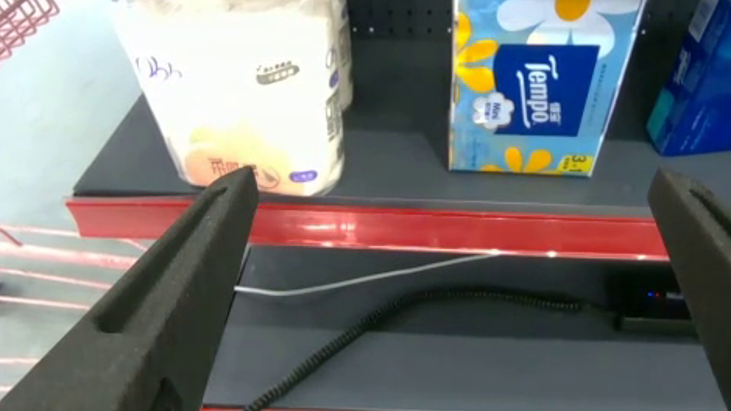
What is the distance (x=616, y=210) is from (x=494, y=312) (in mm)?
423

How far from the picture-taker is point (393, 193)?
470 mm

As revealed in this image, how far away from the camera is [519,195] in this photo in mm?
452

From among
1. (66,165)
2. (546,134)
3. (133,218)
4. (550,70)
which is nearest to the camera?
(550,70)

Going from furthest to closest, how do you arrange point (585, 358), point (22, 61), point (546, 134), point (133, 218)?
1. point (22, 61)
2. point (585, 358)
3. point (133, 218)
4. point (546, 134)

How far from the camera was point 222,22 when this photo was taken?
15.52 inches

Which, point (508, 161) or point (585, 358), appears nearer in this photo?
point (508, 161)

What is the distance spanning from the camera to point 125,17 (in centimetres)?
40.3

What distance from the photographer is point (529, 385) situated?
0.735 meters

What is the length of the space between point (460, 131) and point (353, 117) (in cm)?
14.5

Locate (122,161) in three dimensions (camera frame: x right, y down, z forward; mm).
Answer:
(-240, -44, 535)

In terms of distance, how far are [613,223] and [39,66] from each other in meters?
1.686

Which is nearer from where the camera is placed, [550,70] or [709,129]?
[550,70]

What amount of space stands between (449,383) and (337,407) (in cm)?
16.7

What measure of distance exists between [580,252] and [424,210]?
0.472 feet

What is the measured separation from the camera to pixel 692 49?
413mm

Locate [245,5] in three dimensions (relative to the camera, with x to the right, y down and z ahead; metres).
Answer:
(-0.094, -0.160, 0.418)

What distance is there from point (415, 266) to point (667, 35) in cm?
51.8

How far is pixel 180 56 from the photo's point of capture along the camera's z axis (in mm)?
401

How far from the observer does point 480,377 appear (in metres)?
0.751

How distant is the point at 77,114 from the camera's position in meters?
1.412

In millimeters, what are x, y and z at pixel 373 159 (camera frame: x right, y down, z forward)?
(10, -44, 503)

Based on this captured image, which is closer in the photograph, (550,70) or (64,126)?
(550,70)
